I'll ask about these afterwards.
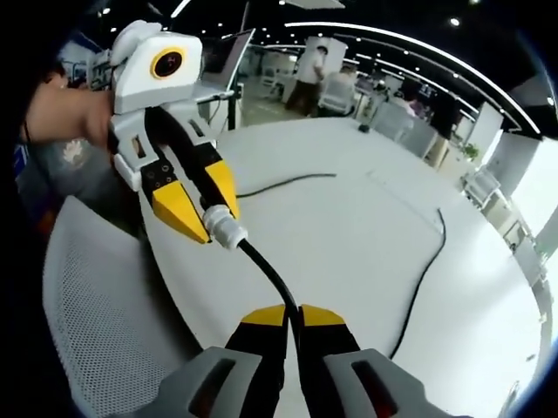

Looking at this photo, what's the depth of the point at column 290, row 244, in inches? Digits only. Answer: 12.0
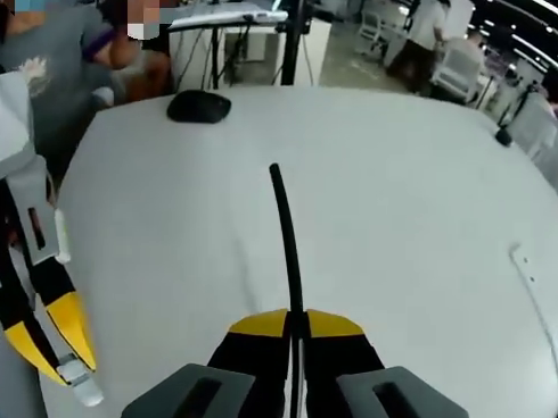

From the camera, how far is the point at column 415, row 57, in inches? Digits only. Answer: 90.1
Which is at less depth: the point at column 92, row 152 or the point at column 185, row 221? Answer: point at column 185, row 221
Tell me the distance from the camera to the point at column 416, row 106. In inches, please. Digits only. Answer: 18.5
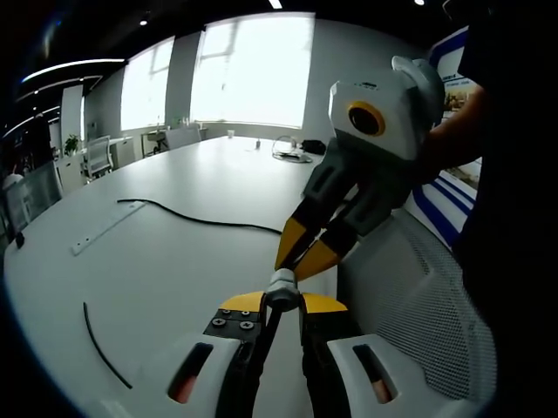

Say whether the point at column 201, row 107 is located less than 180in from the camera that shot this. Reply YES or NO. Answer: YES
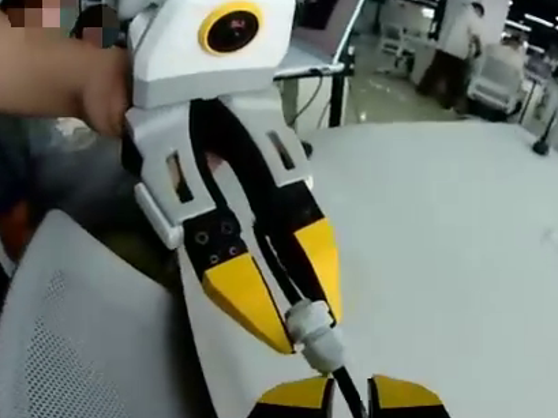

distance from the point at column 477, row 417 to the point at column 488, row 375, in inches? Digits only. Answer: 2.0
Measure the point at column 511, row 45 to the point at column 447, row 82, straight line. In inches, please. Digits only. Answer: 38.0
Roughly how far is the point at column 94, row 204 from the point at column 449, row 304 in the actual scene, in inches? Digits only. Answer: 28.9
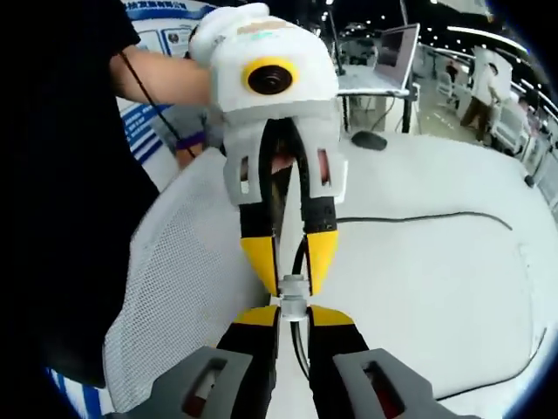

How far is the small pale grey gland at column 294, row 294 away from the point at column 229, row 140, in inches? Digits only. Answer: 4.6
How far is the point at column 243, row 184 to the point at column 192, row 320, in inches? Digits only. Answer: 7.1
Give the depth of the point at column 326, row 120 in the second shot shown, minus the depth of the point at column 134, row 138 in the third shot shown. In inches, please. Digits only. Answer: -104.6
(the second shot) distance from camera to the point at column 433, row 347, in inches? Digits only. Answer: 5.9
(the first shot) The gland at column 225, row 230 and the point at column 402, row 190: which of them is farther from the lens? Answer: point at column 402, row 190
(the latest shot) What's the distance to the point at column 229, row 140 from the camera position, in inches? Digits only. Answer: 4.8
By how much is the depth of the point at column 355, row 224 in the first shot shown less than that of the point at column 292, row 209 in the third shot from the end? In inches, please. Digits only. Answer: 7.1
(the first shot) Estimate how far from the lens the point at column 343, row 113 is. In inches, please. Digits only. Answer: 103.1
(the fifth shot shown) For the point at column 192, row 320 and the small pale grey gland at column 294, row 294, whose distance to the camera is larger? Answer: point at column 192, row 320
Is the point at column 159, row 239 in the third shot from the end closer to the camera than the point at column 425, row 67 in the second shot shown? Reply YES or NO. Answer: YES
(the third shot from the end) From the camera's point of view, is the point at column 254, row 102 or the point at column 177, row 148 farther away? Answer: point at column 254, row 102
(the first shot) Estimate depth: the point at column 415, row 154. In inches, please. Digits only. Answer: 35.3
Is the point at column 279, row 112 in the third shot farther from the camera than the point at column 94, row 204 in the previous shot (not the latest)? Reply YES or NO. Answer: YES
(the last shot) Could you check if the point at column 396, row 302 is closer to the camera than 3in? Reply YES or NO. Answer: NO
